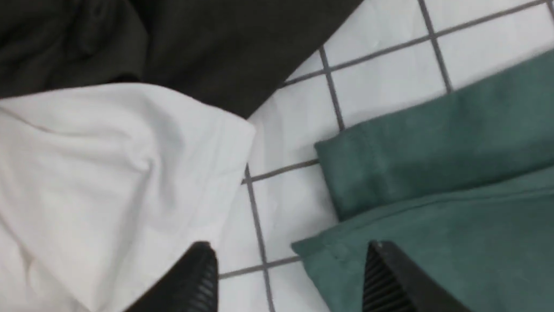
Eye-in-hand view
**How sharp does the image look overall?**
It is somewhat soft, with little fine detail visible.

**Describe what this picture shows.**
Black, white and green fabric items lie on white tiles with dark grout lines, with two dark gripper tips at the bottom edge.

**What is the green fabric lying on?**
A white tiled surface

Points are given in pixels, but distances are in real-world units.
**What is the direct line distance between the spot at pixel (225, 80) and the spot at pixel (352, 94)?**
5.6 centimetres.

